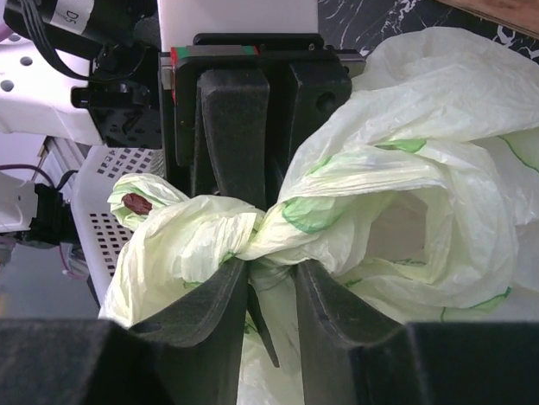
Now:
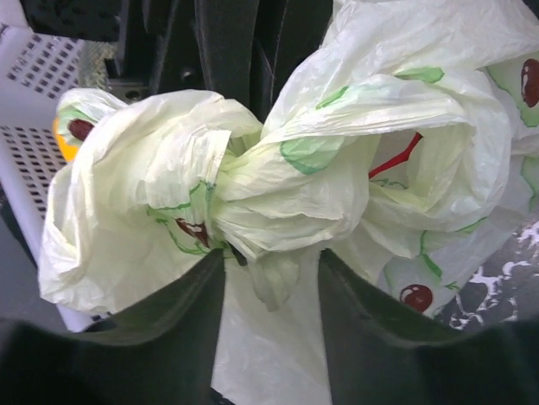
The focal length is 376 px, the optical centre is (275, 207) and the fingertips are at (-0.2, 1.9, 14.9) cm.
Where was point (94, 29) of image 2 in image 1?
[153, 142]
